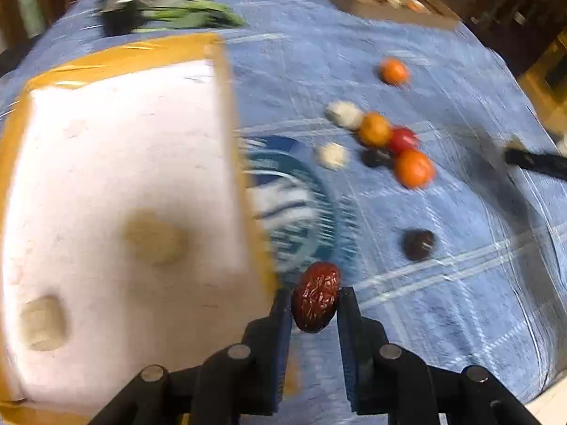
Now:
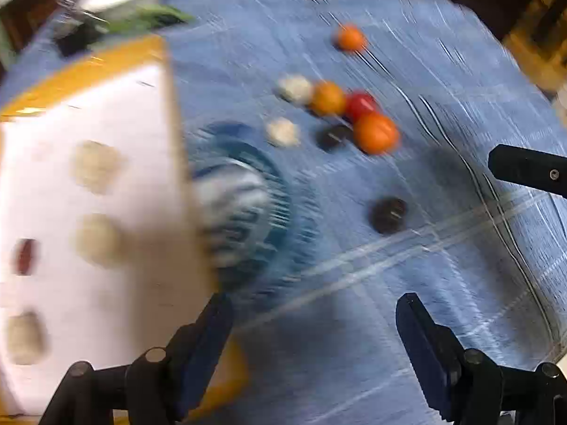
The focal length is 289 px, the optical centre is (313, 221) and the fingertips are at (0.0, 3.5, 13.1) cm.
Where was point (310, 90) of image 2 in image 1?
[358, 117]
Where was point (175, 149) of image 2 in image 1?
[226, 153]
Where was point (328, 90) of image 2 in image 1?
[375, 121]
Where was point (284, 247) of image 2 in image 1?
[329, 263]
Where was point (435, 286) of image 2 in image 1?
[451, 311]
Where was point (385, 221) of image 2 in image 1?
[415, 250]
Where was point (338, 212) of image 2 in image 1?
[375, 237]
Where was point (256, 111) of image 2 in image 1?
[307, 129]
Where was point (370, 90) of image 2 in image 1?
[409, 125]
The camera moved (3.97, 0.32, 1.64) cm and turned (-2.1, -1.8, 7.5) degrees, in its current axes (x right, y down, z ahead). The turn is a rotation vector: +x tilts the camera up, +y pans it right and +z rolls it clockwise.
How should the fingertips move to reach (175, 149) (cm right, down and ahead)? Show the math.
Same point in image 1: (226, 153)
Lens distortion: too large to triangulate
Depth by eye ≈ 20.6 cm
Right of the camera ≈ -11.0 cm
Down from the camera ≈ -5.8 cm
Offset = (right, down, depth) − fingertips = (-11.0, -5.8, 20.6) − (0.0, 3.5, 13.1) = (-11.0, -9.3, 7.5) cm
If I closed now, would that point be between the fingertips? no
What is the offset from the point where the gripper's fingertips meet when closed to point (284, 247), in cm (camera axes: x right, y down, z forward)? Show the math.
Same point in image 1: (329, 263)
Lens distortion: small
With the camera's turn undone = (329, 263) rotated by (2.1, 1.8, -7.5) degrees = (343, 249)
Shift in x = 343 − 284 = 59 px
Pixels from centre = 343 − 313 = 30 px
Depth = (focal length × move right − pixels from centre × move ahead) / shift = (289 × 3.97 − 30 × 1.64) / 59 = (1147.33 − 49.2) / 59 = 1098.13 / 59 = 18.6 cm
Right of the camera = (x − centre x) × depth / focal length = (284 − 313) × 18.6 / 289 = -1.9 cm
Down from the camera = (y − centre y) × depth / focal length = (247 − 221) × 18.6 / 289 = 1.7 cm
Offset = (right, down, depth) − fingertips = (-1.9, 1.7, 18.6) − (0.0, 3.5, 13.1) = (-1.9, -1.8, 5.5) cm
If I closed now, would that point be between the fingertips? no
